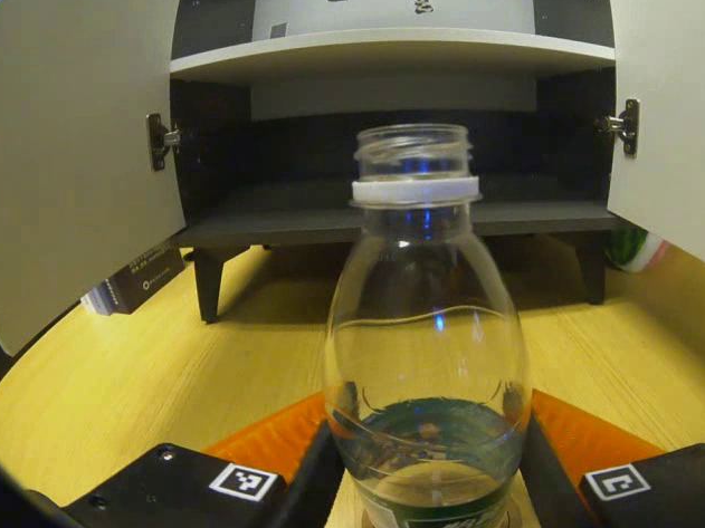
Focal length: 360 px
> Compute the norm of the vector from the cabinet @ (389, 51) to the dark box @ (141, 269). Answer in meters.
0.449 m
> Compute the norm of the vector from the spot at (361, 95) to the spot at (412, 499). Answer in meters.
0.548 m
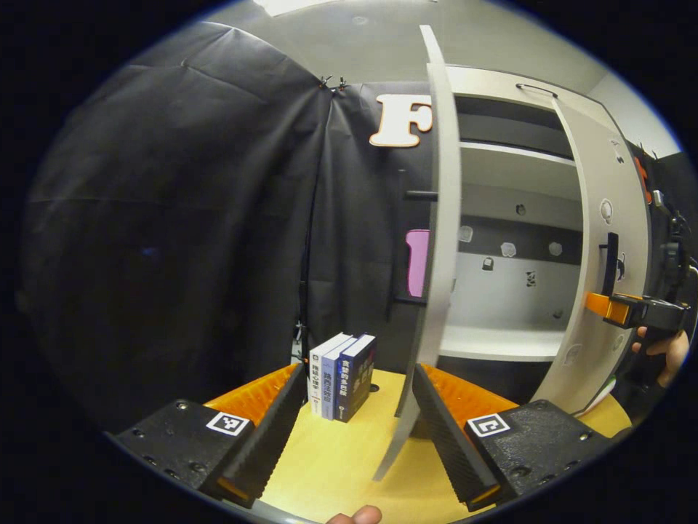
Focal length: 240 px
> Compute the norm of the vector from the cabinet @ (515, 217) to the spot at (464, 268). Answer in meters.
0.237 m
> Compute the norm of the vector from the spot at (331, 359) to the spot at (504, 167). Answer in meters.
0.640 m
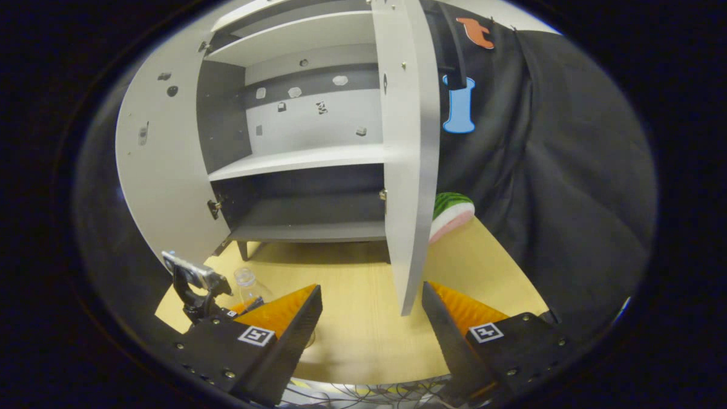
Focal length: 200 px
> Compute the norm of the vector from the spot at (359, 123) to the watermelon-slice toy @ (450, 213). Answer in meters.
0.411 m
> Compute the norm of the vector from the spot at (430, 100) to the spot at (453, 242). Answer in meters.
0.515 m
